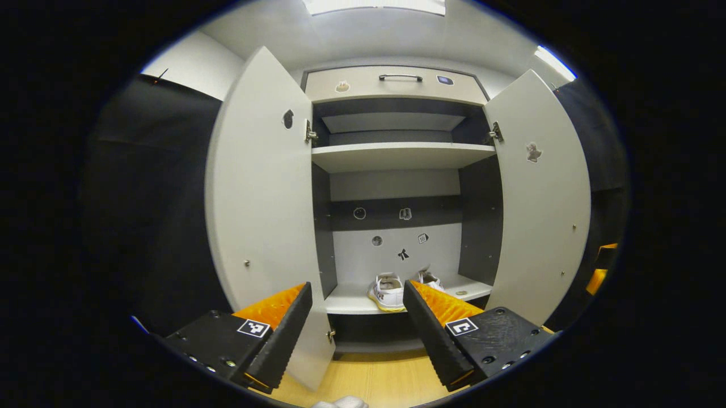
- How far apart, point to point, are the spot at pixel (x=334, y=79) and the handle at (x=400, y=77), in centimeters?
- 17.0 cm
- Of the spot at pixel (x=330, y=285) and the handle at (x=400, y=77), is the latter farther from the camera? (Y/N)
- N
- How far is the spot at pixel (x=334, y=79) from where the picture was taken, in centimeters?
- 36.3 cm
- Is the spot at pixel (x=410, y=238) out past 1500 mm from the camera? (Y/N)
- N
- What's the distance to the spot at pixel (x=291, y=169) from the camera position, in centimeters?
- 28.1 cm
